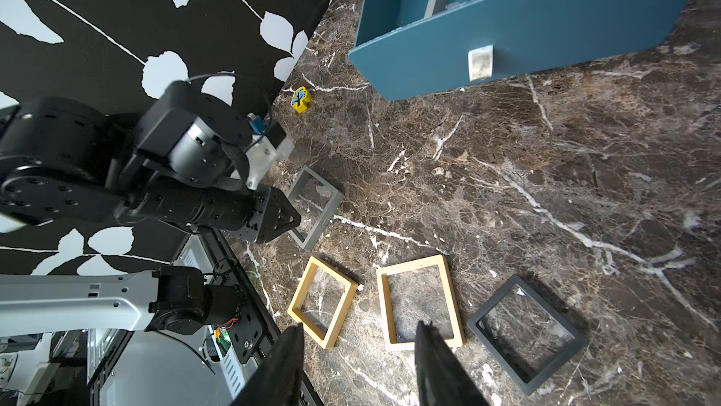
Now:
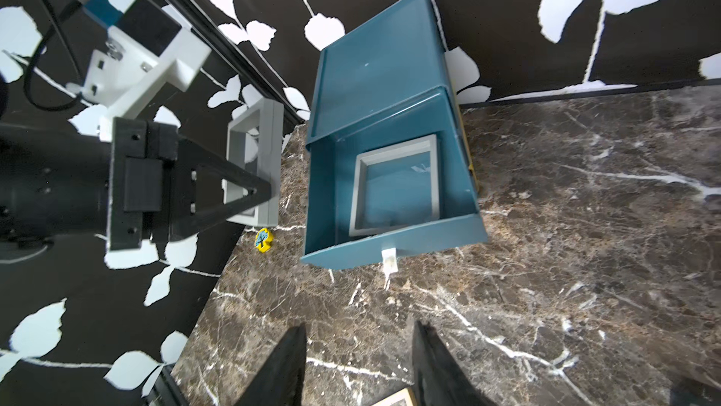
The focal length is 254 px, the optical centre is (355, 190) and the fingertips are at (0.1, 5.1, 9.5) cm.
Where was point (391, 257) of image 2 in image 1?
[483, 62]
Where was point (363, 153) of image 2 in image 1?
out of view
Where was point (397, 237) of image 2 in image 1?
[508, 6]
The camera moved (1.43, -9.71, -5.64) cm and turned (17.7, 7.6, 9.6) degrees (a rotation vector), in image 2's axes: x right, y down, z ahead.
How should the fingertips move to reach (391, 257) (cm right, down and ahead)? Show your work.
Match in image 1: (483, 62)
Lens distortion: small, but non-square pixels can throw off triangulation
Depth ~ 24.7 cm
Right of the camera ~ 3.5 cm
Down from the camera ~ 6.0 cm
Offset = (right, down, depth) - fingertips = (3.5, 6.0, 24.7) - (0.1, 5.1, 9.5) = (3.4, 0.9, 15.2) cm
Between the fingers? no
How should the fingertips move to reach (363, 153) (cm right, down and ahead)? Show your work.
Match in image 1: out of view, so can't triangulate
Depth ~ 34.5 cm
Right of the camera ~ 1.1 cm
Down from the camera ~ -4.7 cm
Offset = (right, down, depth) - fingertips = (1.1, -4.7, 34.5) - (0.1, 5.1, 9.5) = (1.0, -9.8, 25.0) cm
Between the fingers? no
